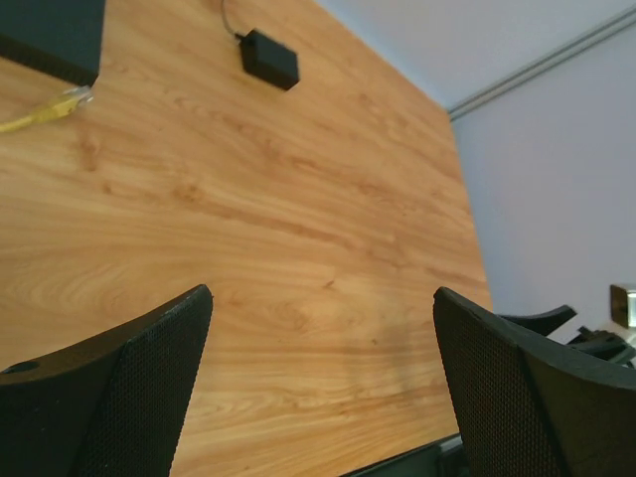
Input: distance from camera to the point at (360,426) in cm?
Output: About 43.7cm
Input: Which is nearer to us in this shot, the point at (408,80) or the point at (409,376)?
Output: The point at (409,376)
Input: I'd like the distance from the camera to the point at (494,377). Answer in cm.
Output: About 9.6cm
Input: Between the point at (170,180) and the point at (73,239), which is further from where the shot was taken?
Output: The point at (170,180)
Input: Estimate the real-world distance between the point at (494,377) and the point at (170,180). Answer in cm.
Output: About 32.9cm
Input: I'm checking: the point at (171,216) further than 20cm from the camera?
Output: Yes
Input: How far is it from the point at (360,426) over to the point at (73,239) in cm?
Output: About 34.5cm
